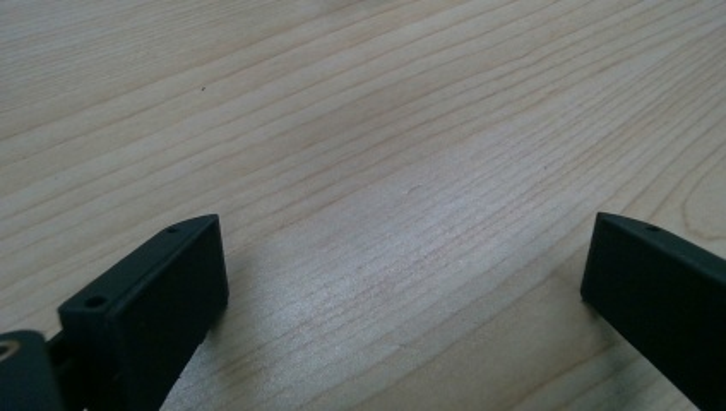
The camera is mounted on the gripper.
The camera's distance to point (668, 276) comes out to 6.6 centimetres.
The camera's distance to point (67, 283) comes out to 10.0 centimetres.
The camera's distance to point (696, 175) comes out to 11.3 centimetres.
The camera's distance to point (447, 317) comes out to 9.5 centimetres.
The camera's distance to point (636, 74) comes out to 13.1 centimetres.
The camera's distance to point (33, 178) comes out to 11.4 centimetres.
